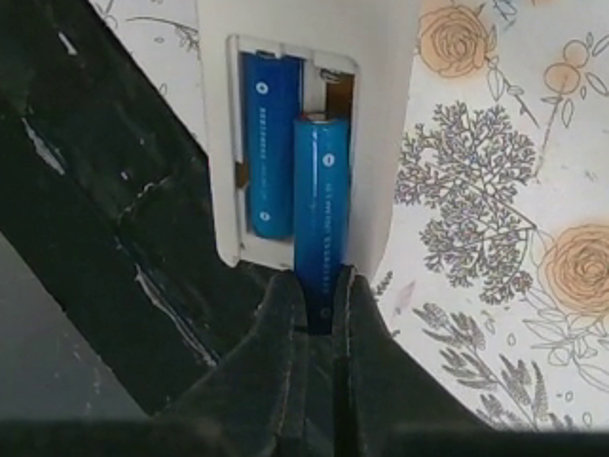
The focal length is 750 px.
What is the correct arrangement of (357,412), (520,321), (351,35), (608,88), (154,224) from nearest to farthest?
(357,412)
(351,35)
(608,88)
(520,321)
(154,224)

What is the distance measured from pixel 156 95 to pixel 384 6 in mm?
232

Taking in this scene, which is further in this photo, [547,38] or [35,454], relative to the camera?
[547,38]

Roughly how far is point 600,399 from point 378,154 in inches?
8.91

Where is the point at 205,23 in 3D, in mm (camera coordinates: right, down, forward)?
(-17, -35, 125)

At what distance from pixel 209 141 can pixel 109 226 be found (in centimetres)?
23.0

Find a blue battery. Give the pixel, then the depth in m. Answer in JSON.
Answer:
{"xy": [266, 139], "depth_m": 0.137}

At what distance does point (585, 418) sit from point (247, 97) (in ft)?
0.81

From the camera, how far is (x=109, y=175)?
35.1cm

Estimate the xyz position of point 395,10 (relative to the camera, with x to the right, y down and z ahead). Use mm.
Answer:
(14, -33, 112)

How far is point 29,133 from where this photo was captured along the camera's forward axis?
0.35 meters

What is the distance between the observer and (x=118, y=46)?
327 millimetres

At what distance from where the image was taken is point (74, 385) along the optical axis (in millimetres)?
405

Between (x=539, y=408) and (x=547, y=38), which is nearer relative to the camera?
(x=547, y=38)

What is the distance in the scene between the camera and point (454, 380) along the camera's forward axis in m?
0.33

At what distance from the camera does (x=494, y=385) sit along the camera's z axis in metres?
0.32

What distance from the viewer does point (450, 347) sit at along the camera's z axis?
32.4 cm

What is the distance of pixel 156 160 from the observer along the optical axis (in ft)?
1.12
